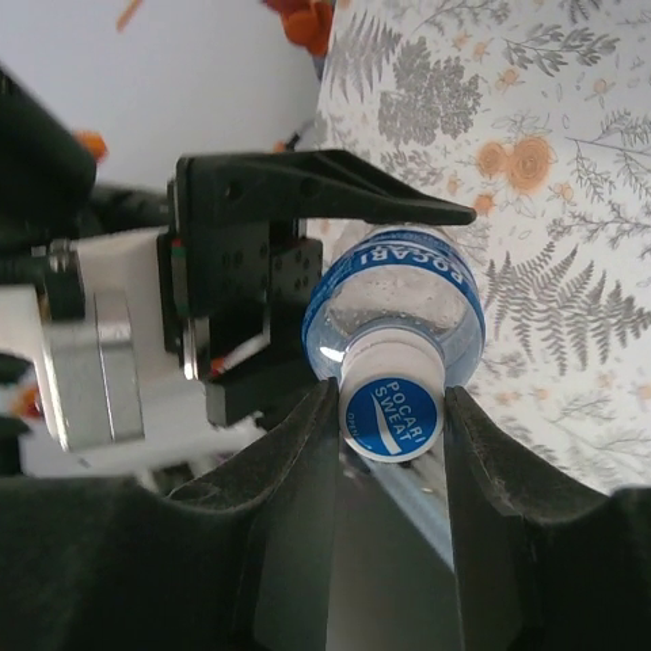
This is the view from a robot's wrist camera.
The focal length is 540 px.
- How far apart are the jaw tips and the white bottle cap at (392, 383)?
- 14 millimeters.
